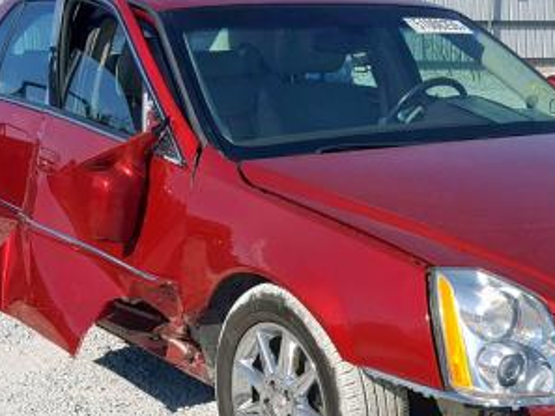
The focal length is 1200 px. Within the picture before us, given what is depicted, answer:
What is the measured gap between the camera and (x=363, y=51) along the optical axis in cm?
478

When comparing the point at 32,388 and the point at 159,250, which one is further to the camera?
the point at 32,388

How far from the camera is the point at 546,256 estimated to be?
3291 mm

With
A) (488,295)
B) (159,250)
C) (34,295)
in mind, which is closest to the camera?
(488,295)

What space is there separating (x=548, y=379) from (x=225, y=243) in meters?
1.24

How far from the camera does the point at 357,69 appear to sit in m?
4.69

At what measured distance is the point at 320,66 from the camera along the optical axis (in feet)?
15.2

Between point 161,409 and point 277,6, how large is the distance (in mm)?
1690

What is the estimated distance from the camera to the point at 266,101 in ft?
14.4

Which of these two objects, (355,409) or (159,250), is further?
(159,250)

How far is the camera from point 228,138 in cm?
418

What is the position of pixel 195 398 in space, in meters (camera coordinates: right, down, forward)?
(-0.35, 0.80, 5.07)

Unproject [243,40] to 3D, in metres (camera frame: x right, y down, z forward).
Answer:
(-0.12, -0.63, 4.61)

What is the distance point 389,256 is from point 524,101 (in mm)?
1836

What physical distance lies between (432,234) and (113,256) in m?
1.51

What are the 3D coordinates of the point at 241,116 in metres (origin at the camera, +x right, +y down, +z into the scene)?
(-0.12, -0.32, 4.32)

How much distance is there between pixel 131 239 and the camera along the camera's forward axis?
440cm

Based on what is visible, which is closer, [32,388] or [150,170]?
[150,170]

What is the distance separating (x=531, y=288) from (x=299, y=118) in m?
1.46

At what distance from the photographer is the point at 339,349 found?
3.39 metres

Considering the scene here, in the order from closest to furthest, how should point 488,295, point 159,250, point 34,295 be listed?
point 488,295 < point 159,250 < point 34,295

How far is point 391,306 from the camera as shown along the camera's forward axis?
3.27 metres

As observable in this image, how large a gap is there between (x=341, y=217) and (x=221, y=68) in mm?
1121
